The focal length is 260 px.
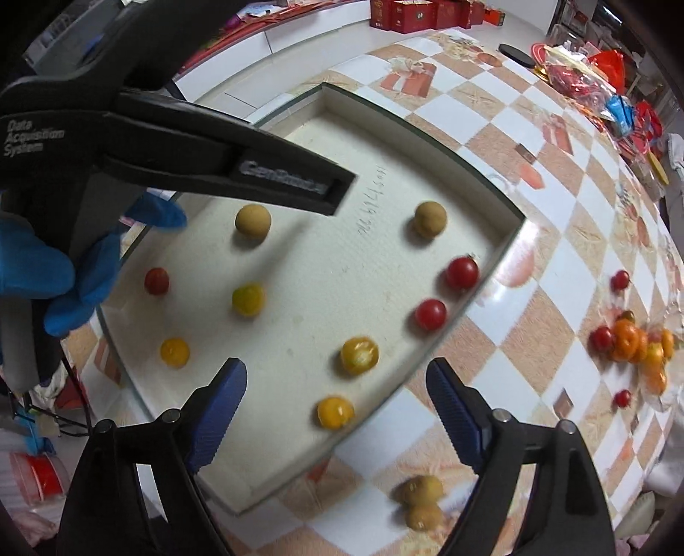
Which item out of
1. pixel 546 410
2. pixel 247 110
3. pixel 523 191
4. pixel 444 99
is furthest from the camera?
pixel 247 110

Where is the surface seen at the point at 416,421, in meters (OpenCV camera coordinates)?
(0.060, 0.096, 0.173)

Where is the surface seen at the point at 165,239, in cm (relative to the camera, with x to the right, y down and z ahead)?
(-16.9, -5.2, 21.9)

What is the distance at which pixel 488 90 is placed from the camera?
241mm

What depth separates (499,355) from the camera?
0.584 ft

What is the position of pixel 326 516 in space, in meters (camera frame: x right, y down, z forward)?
(-0.008, 0.185, 0.159)

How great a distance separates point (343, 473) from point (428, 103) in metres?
0.384

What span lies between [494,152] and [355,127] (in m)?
0.154

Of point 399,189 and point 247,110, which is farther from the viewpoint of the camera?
point 247,110

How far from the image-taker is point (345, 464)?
0.554 feet

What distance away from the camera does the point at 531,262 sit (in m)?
0.191

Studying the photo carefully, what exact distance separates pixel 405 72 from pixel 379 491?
468 millimetres

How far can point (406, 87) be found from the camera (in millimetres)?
247

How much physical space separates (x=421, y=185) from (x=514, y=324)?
14.6cm

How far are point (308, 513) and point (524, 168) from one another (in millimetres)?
398

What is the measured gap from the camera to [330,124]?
237 mm

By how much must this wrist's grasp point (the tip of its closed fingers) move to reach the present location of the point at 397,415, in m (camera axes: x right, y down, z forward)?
(0.044, 0.054, 0.045)

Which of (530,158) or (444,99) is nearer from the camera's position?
(530,158)

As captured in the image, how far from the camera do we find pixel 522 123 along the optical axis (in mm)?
226

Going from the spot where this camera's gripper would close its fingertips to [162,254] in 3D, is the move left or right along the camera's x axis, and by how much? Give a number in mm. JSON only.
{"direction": "left", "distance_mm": 172}

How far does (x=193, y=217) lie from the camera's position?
0.726ft

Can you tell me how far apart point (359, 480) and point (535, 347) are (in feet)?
0.601

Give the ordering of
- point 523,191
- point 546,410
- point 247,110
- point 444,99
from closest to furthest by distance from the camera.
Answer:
point 546,410
point 523,191
point 444,99
point 247,110

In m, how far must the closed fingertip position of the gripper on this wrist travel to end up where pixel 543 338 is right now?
0.189

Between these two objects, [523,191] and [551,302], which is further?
[523,191]

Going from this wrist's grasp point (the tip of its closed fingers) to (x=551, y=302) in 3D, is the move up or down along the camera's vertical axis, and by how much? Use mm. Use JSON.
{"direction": "up", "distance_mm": 27}

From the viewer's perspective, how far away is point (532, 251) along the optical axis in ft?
0.632
